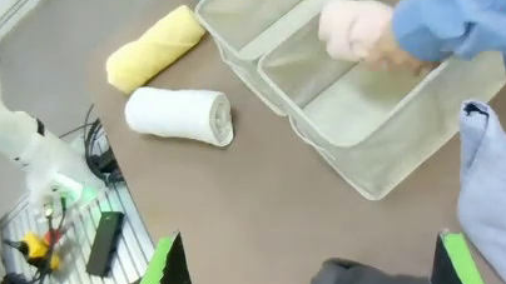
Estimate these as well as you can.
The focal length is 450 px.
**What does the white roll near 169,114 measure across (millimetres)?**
about 79 millimetres

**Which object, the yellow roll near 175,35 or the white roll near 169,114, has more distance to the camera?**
the yellow roll

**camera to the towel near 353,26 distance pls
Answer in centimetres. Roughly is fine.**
about 56 centimetres

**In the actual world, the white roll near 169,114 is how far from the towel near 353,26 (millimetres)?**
about 360 millimetres

